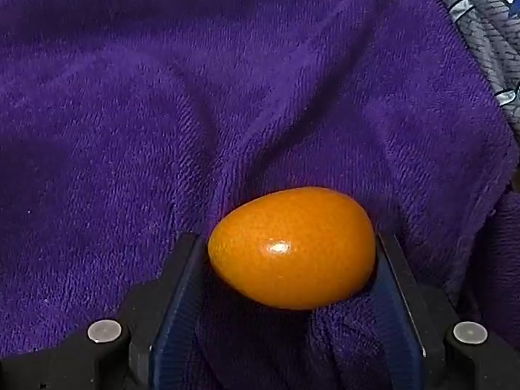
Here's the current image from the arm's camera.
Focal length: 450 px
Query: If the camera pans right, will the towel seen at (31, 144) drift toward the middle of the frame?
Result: No
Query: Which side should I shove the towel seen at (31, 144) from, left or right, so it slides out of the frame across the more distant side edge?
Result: Left
